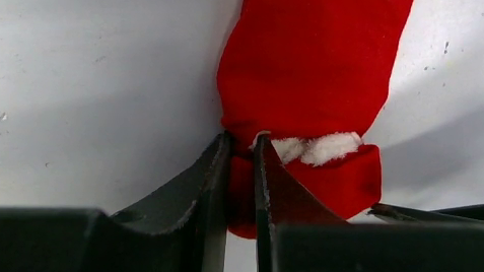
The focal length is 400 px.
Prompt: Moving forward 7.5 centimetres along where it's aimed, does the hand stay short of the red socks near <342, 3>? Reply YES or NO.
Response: NO.

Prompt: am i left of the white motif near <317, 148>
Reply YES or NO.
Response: YES.

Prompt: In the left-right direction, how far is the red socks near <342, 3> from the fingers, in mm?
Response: Right: 37 millimetres.

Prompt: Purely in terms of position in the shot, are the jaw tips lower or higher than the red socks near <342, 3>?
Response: Lower.

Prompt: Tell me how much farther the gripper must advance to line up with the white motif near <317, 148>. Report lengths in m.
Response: 0.007 metres.

